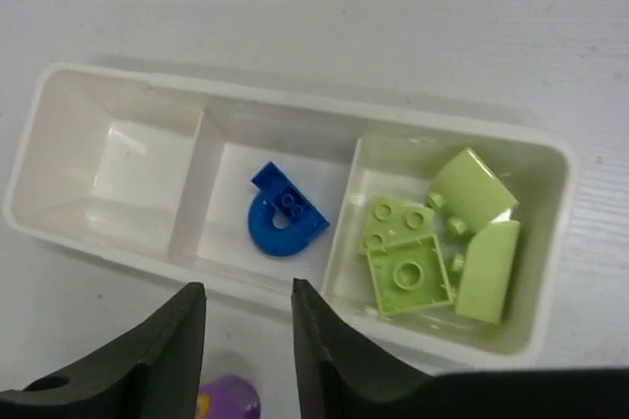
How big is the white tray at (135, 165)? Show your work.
Physical size ~ 26.9 cm
Opposite edges: (20, 150), (557, 259)
Apparent size = sqrt((557 - 20)**2 + (259 - 150)**2) = 548 px
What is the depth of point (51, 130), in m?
0.28
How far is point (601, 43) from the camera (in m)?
0.24
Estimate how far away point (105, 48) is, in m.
0.33
